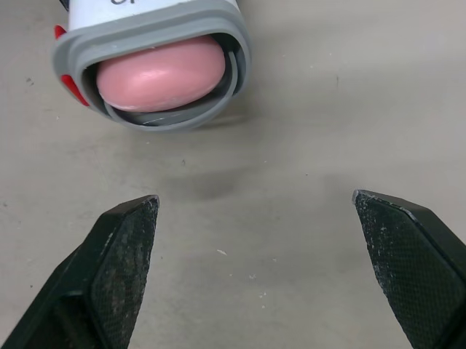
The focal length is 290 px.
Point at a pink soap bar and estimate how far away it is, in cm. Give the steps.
Pixel: (162, 78)
Edges: (100, 93), (224, 63)
Apparent span = √((224 − 100)² + (93 − 63)²) = 128 px
Physical span ≈ 4.4 cm
Depth = focal length × physical span ÷ apparent span = 290 × 4.4 ÷ 128 = 10.0 cm
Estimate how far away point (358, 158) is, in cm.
13.1
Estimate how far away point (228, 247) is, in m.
0.124
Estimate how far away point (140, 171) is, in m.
0.132
